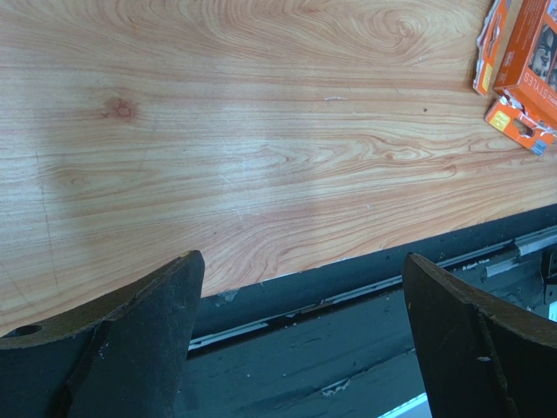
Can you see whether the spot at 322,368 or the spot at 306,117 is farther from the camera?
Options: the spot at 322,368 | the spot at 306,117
the spot at 322,368
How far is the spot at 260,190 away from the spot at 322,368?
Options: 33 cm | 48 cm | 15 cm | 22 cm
15 cm
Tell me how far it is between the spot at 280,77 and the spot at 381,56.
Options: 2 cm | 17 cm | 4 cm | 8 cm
8 cm
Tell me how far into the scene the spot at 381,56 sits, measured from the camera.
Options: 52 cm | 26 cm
26 cm
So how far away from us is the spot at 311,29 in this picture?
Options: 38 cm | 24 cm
24 cm
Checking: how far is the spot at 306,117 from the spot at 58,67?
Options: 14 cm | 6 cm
14 cm
